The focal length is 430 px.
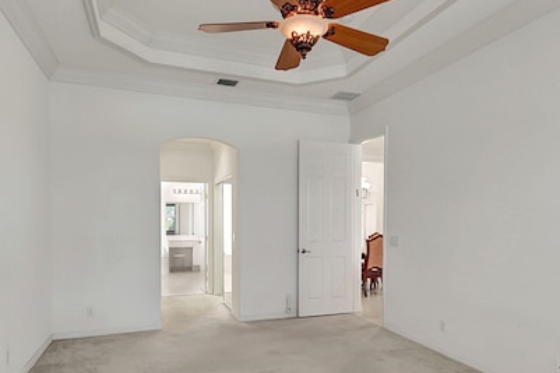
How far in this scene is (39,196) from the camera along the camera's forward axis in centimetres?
436

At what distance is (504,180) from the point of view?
3518mm

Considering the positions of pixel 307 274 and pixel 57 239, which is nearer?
pixel 57 239

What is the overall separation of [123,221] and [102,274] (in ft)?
2.08

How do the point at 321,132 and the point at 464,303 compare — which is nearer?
the point at 464,303

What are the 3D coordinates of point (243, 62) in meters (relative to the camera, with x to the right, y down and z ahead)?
(-0.40, -1.39, 4.95)

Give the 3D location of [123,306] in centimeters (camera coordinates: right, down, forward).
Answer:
(-179, 139, 502)

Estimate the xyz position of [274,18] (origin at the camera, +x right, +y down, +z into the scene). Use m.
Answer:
(-0.04, -1.53, 4.04)

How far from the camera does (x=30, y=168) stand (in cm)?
403

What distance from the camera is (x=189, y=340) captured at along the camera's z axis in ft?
15.4

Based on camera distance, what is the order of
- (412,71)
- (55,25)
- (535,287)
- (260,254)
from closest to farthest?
(535,287) → (55,25) → (412,71) → (260,254)

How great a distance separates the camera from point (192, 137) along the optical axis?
5.43 metres

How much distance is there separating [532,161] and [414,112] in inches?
66.2

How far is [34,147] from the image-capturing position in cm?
419

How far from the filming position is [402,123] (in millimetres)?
4949

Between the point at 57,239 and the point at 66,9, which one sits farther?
the point at 57,239

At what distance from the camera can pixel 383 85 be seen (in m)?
5.06

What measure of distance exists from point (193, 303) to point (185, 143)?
2640 mm

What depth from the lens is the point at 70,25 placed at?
3751mm

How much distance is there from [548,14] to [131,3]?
3.36 meters

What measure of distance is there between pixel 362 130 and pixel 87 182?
345 cm

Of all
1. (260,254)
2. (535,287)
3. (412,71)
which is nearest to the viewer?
(535,287)

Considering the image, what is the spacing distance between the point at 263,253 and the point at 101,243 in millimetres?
1928
